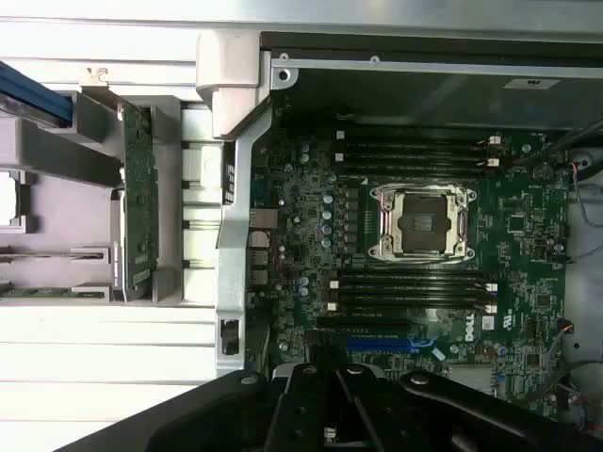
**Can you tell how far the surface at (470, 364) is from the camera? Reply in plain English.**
Maybe 35 centimeters.

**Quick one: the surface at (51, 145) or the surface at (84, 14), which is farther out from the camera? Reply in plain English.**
The surface at (84, 14).

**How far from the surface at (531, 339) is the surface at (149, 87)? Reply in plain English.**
Somewhere around 45 centimeters.

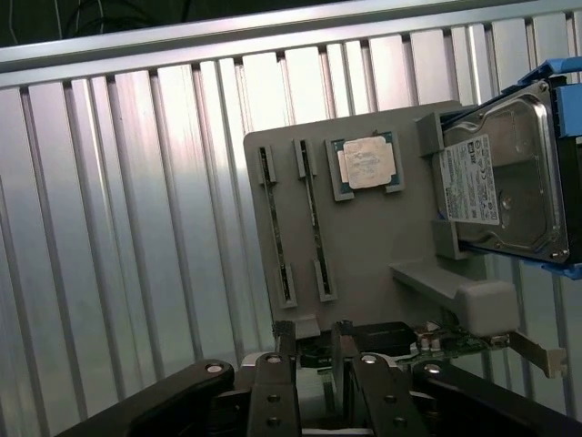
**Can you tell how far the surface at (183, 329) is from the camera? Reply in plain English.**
Maybe 34 centimeters.

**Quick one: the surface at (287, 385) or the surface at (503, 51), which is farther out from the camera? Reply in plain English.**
The surface at (503, 51).

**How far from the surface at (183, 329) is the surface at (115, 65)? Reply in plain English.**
Somewhere around 25 centimeters.

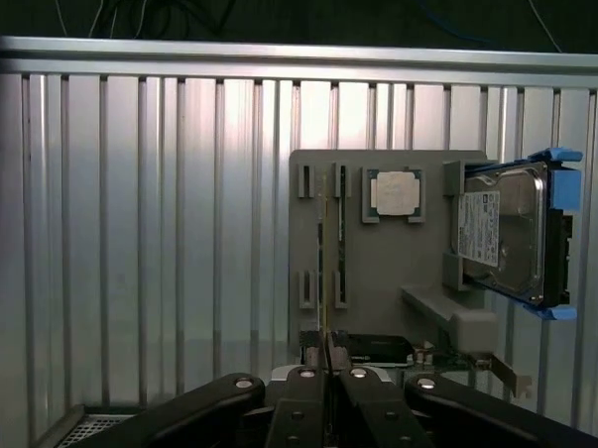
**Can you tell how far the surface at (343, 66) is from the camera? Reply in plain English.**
Maybe 41 centimeters.

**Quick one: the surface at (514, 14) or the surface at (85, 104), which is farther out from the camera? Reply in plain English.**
The surface at (514, 14).

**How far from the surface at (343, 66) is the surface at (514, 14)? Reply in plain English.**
Somewhere around 118 centimeters.

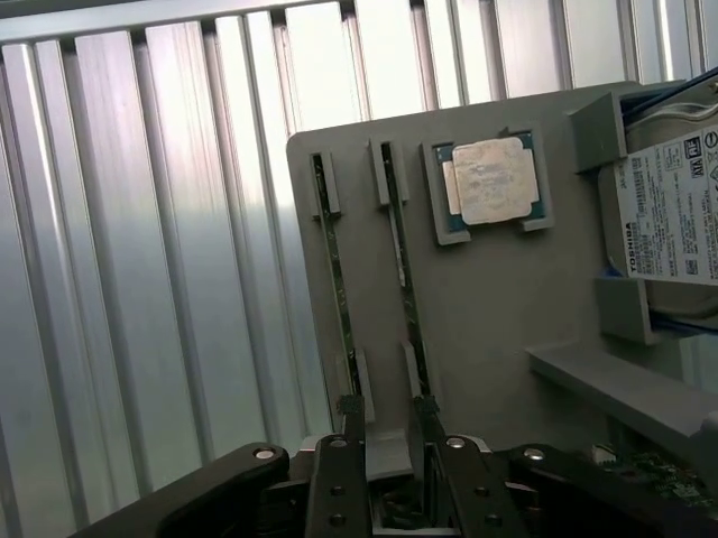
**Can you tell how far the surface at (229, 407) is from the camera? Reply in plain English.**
Maybe 26 centimeters.

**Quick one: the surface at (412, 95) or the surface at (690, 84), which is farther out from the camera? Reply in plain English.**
The surface at (412, 95).

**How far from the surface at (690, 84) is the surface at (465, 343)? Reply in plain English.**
Somewhere around 16 centimeters.

